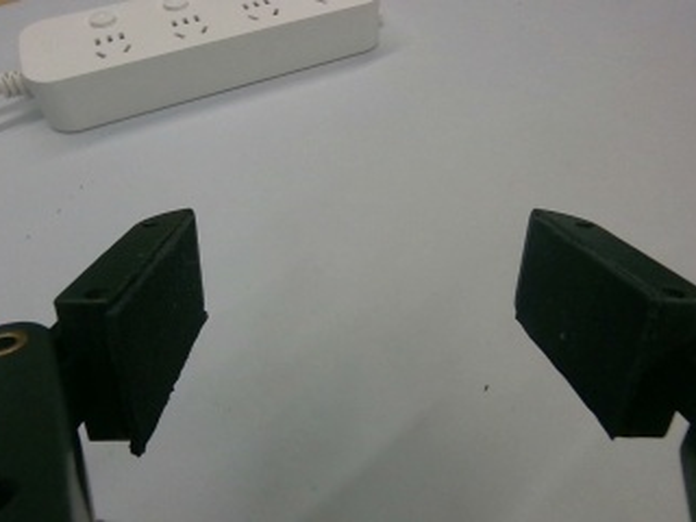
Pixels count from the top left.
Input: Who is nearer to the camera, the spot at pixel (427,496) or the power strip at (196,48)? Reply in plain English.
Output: I'd say the spot at pixel (427,496).
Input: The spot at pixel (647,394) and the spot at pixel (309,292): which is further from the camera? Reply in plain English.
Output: The spot at pixel (309,292) is more distant.
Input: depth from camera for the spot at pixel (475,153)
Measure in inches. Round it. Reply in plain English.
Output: Its depth is about 10 inches.
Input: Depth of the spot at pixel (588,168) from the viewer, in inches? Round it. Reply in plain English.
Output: Maybe 9 inches.
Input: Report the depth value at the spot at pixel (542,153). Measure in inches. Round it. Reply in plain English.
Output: The spot at pixel (542,153) sits about 10 inches away.
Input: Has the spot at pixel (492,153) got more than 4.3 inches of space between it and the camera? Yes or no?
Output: Yes.
